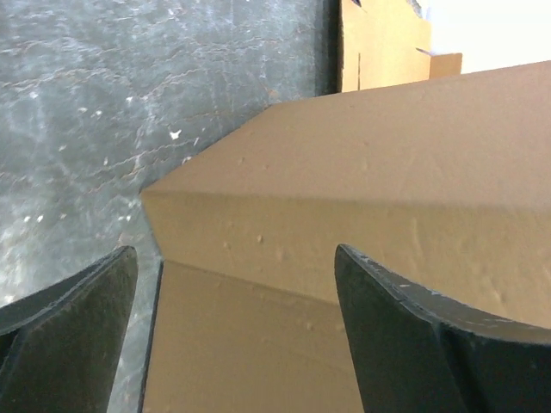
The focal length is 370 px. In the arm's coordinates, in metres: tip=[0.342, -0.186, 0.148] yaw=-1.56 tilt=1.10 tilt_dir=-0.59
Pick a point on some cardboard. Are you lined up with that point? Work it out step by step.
Cardboard: pixel (435, 171)
Where the gripper would land if it went straight down: (79, 228)
Gap right in the picture ≈ 0.074 m
Gap up in the picture ≈ 0.033 m
Picture right, in the arm's axes = (cos(yaw), sin(yaw)) = (cos(-1.56), sin(-1.56)) = (0.011, -1.000)
Picture up, in the arm's axes = (-sin(yaw), cos(yaw)) = (1.000, 0.011)
Move = gap right * picture right + gap up * picture up = 0.074 * (0.011, -1.000) + 0.033 * (1.000, 0.011) = (0.034, -0.074) m
Goal = tip + move = (0.342, -0.186) + (0.034, -0.074) = (0.376, -0.260) m
Length of the move = sqrt(0.034^2 + (-0.074)^2) = 0.081 m
Lined up (within 0.02 m)? 0.081 >= 0.02, so no
